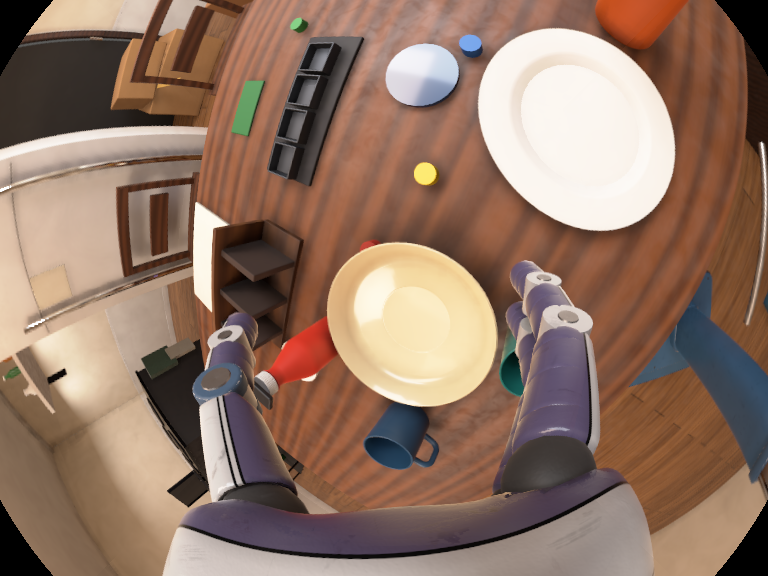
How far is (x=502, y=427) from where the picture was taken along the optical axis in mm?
375

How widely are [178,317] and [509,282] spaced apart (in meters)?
3.85

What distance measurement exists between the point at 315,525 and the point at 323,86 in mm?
451

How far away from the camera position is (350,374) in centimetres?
48.2

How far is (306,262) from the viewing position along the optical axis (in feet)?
1.46

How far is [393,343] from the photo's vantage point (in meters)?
0.40

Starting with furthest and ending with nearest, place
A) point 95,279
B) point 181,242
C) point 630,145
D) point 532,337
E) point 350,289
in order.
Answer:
1. point 181,242
2. point 95,279
3. point 350,289
4. point 630,145
5. point 532,337

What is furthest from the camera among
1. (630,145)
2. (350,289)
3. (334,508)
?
(334,508)

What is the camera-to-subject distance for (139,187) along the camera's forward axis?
2.455 ft

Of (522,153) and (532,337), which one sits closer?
(532,337)

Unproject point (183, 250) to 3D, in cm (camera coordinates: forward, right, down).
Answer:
(124.8, -119.3, -22.3)

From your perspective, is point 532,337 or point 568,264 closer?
point 532,337

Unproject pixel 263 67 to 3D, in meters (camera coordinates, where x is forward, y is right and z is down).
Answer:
(0.356, -0.239, -0.437)

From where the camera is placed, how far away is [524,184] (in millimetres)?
251

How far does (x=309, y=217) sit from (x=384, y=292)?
0.577 feet

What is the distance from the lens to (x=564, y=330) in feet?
0.20

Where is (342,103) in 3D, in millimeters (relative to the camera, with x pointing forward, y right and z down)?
(325, -62, -275)

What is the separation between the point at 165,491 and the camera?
1.83 metres

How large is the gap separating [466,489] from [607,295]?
19.91 inches

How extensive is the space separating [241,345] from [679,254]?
1.496 feet

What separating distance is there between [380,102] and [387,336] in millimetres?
347

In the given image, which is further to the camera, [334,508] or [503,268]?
[334,508]

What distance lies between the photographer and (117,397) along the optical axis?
2.26 m
